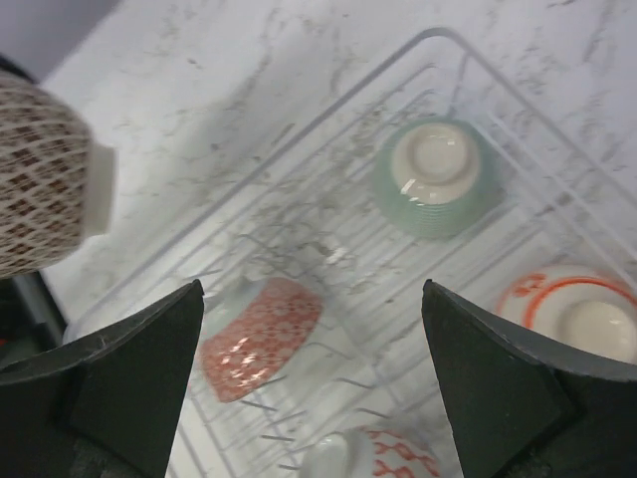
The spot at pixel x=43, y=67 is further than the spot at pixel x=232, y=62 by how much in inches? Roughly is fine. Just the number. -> 4
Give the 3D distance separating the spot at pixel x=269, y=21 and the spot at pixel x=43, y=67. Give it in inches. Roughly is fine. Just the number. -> 15
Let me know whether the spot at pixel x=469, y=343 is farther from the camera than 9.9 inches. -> no
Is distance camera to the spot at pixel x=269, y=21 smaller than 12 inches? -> no
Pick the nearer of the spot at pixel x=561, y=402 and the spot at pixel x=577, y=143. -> spot at pixel x=561, y=402
